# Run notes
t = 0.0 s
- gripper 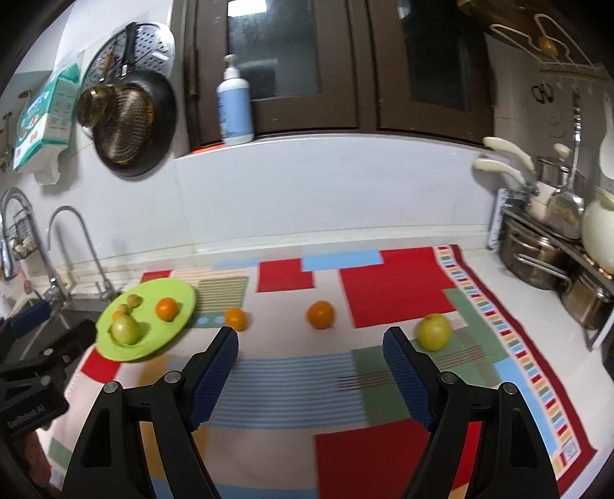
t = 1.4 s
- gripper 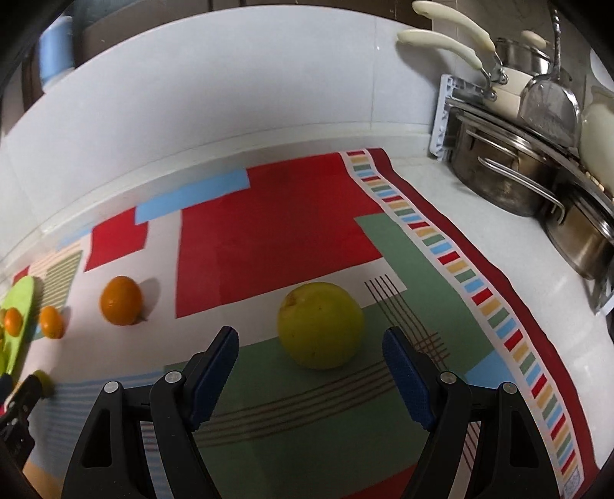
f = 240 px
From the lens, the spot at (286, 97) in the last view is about 0.252 m away.
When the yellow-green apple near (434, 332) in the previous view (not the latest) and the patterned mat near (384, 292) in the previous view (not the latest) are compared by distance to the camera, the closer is the yellow-green apple.
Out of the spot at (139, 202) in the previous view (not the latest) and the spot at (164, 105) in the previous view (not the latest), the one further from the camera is the spot at (139, 202) in the previous view (not the latest).
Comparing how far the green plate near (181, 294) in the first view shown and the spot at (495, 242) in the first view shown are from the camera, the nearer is the green plate near (181, 294) in the first view shown.
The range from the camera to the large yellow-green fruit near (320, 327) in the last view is 0.108 m.
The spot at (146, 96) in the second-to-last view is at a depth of 0.260 m.
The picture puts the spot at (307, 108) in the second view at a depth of 0.273 m.
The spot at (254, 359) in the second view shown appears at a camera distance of 0.138 m.
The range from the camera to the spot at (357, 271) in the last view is 0.186 m.
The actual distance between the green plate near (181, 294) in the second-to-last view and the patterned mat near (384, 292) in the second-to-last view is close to 0.364 m.
